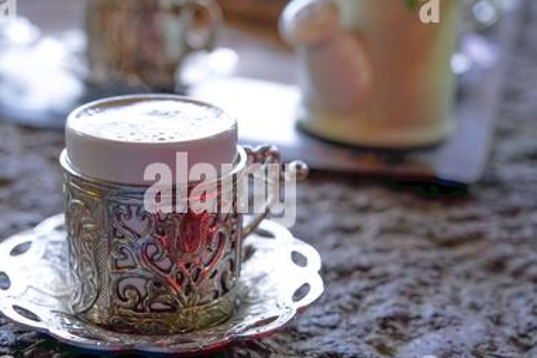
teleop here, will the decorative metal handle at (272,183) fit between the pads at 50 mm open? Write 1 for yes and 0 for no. 1
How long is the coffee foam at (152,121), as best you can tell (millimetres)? Around 53 mm.
